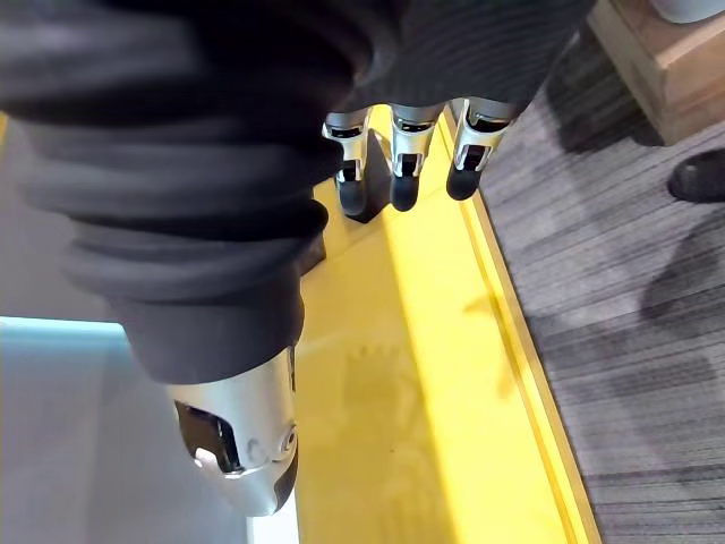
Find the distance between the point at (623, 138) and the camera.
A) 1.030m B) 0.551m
B

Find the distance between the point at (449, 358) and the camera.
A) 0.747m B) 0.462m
B

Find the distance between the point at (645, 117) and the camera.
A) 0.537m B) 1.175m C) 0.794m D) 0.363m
A

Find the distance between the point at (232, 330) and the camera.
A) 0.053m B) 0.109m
A

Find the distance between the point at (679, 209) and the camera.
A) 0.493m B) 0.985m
A

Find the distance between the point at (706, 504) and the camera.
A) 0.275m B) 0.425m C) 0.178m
B

